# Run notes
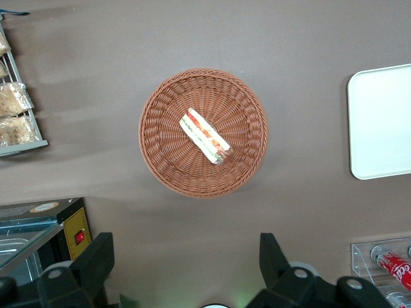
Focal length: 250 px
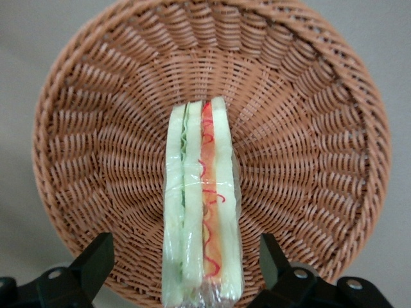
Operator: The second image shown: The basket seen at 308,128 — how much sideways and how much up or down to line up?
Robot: Right: 10.6 cm / up: 6.7 cm.
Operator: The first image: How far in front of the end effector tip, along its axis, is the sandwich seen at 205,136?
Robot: 37.0 cm.
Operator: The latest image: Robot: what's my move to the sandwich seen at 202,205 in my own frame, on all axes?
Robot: Right: 0.9 cm / up: 2.1 cm / forward: 0.2 cm.
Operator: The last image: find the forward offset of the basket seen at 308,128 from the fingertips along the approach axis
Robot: 7.7 cm.
